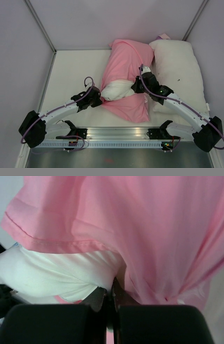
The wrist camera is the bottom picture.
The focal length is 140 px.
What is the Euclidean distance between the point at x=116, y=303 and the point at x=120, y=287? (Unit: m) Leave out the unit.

0.033

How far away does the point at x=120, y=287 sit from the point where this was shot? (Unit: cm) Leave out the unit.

11.0

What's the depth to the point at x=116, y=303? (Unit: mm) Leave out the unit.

78

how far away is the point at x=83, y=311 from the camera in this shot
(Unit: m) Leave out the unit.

0.036

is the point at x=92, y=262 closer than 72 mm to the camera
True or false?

False.

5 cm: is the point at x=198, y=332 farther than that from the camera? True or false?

False.

